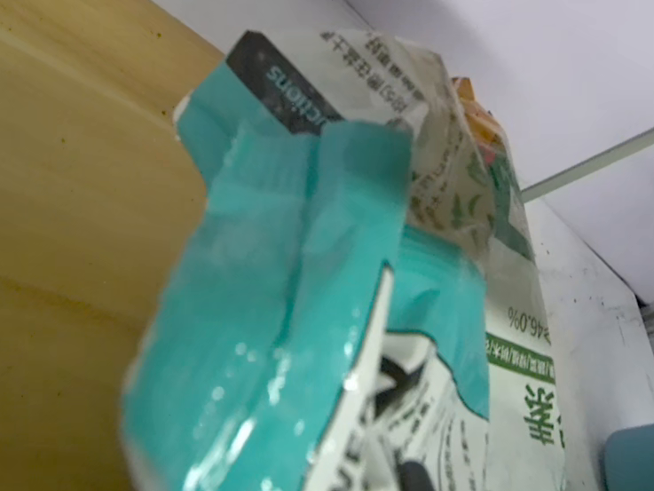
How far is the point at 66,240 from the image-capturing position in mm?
177

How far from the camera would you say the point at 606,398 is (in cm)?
56.4

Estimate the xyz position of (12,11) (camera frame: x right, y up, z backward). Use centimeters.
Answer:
(-9.8, 6.9, -18.4)

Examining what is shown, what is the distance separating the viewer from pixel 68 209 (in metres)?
0.180

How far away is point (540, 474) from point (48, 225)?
212 millimetres

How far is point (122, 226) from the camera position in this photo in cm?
19.1

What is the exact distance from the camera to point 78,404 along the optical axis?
16.9 centimetres

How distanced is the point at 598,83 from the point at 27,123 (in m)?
0.476

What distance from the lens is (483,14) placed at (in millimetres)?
455

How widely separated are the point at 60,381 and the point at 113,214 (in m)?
0.048

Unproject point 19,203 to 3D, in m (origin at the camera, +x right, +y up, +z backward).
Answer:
(-0.084, 0.012, -0.170)

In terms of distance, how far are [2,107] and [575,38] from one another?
17.29 inches

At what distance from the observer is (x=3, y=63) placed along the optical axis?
0.177m

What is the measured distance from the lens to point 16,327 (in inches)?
6.38

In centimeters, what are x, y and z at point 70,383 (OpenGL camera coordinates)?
(-6.7, -3.2, -16.8)

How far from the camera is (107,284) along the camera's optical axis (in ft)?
0.600
